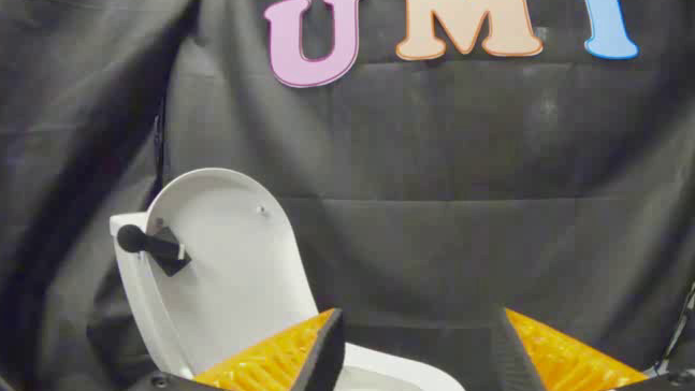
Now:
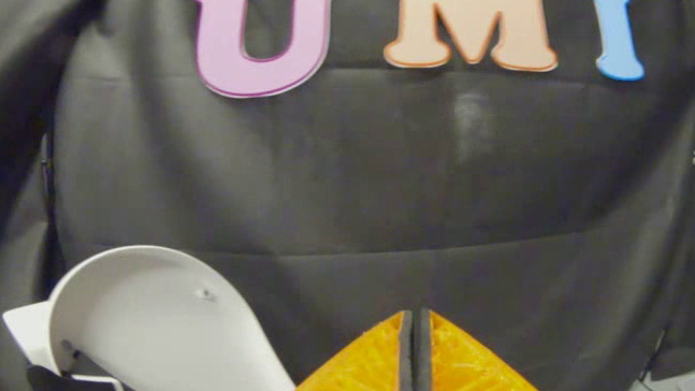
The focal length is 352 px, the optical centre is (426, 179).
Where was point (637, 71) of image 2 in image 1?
[630, 50]
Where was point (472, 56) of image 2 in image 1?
[464, 48]
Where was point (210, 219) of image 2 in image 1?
[278, 174]
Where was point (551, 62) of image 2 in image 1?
[536, 48]
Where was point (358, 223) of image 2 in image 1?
[384, 178]
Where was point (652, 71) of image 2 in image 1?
[649, 49]
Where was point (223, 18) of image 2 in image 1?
[286, 31]
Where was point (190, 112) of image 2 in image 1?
[267, 98]
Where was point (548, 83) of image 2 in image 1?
[538, 65]
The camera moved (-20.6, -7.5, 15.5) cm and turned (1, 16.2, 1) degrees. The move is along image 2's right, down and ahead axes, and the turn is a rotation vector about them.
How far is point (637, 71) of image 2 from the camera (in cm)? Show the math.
Match in image 1: (630, 50)
Lens distortion: too large to triangulate
Estimated depth ≈ 67.5 cm
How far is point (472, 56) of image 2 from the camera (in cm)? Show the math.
Match in image 1: (464, 48)
Lens distortion: too large to triangulate
Estimated depth ≈ 59.1 cm
